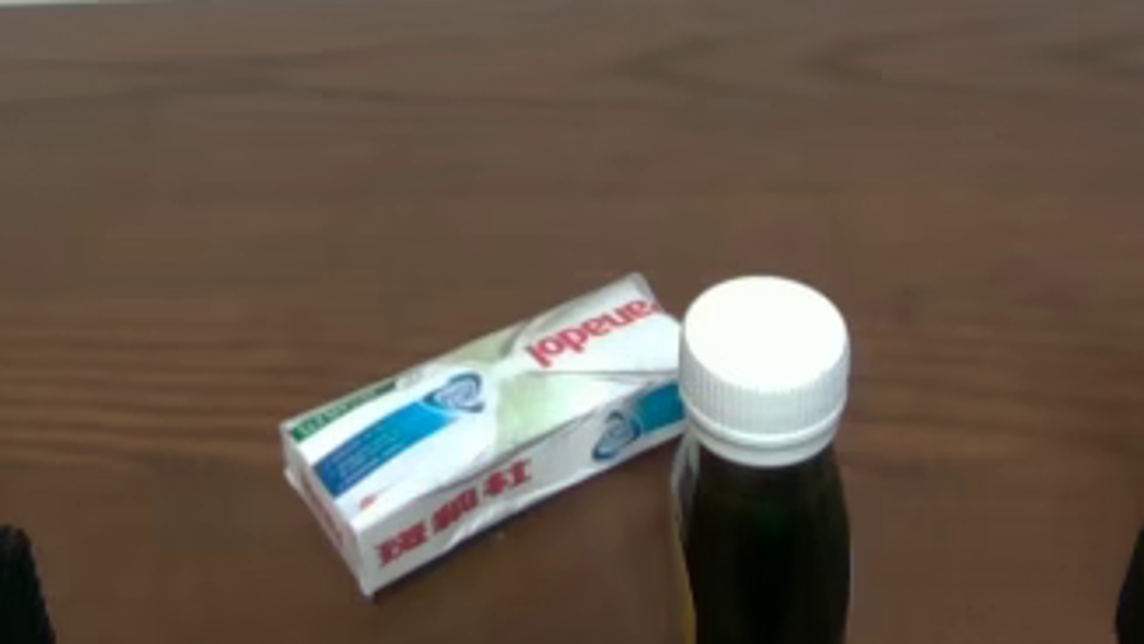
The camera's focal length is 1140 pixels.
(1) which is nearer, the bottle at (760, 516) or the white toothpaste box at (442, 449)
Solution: The bottle is closer.
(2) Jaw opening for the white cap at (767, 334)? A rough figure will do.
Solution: Just about 0.03 metres.
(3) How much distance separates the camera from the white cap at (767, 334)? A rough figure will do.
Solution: 0.20 metres or so.
